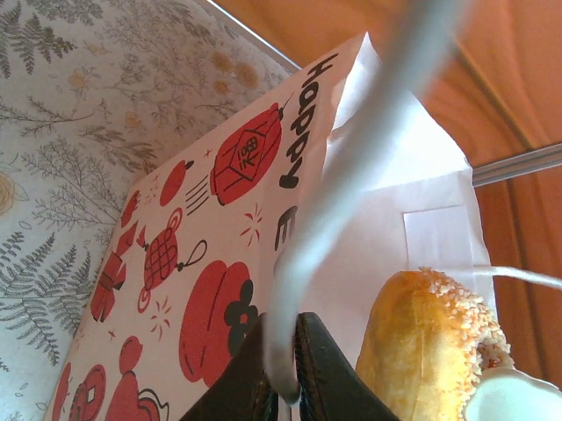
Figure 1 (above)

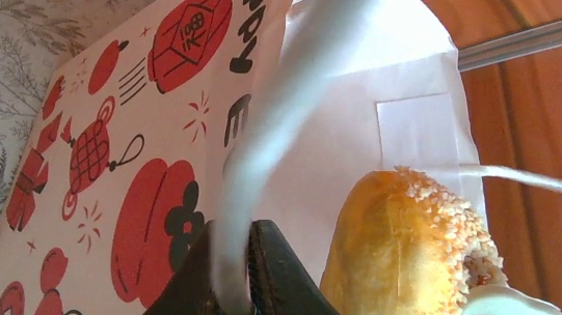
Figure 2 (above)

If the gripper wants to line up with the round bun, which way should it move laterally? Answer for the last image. right
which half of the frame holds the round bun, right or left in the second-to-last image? right
